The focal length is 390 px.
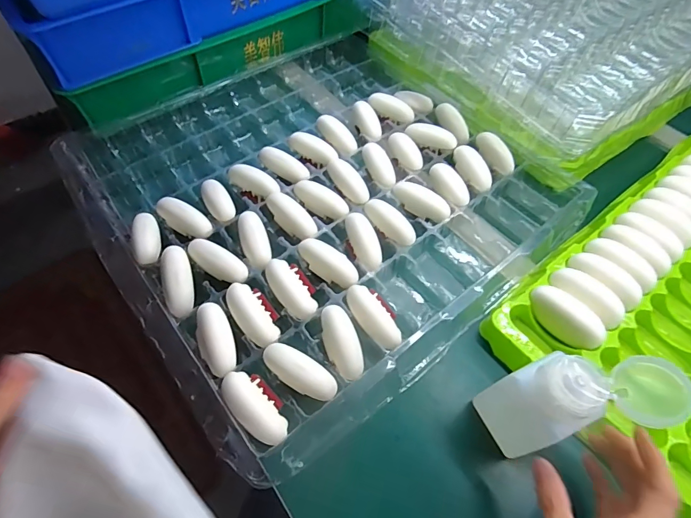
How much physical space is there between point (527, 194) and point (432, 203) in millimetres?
121

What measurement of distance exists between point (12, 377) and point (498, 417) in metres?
0.33

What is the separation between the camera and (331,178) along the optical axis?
45.2cm

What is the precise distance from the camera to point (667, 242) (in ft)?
1.38

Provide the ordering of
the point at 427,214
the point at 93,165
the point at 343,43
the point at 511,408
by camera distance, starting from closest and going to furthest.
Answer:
the point at 511,408
the point at 427,214
the point at 93,165
the point at 343,43

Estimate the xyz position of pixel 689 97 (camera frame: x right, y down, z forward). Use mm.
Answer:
(500, -236, 590)

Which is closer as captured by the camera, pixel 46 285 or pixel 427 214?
pixel 427 214

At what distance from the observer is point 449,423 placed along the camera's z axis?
0.35 meters

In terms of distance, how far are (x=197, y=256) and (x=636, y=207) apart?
1.576 feet

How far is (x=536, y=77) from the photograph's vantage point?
0.41 m

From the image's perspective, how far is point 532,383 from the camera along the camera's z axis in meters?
0.27

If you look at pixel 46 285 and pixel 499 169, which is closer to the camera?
pixel 499 169

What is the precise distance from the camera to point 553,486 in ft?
0.86

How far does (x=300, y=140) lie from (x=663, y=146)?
1.656 ft

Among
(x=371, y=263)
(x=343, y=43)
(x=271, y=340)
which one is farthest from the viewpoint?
(x=343, y=43)

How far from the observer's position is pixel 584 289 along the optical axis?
38.1 cm

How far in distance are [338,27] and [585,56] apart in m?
0.35

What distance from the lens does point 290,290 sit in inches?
14.60

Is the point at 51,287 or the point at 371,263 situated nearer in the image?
the point at 371,263

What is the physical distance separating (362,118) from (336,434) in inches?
14.82

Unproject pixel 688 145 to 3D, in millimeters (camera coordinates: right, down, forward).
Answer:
(450, -149, 531)

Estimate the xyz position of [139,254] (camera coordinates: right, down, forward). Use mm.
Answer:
(-200, -4, 375)

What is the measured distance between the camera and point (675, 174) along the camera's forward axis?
18.80 inches
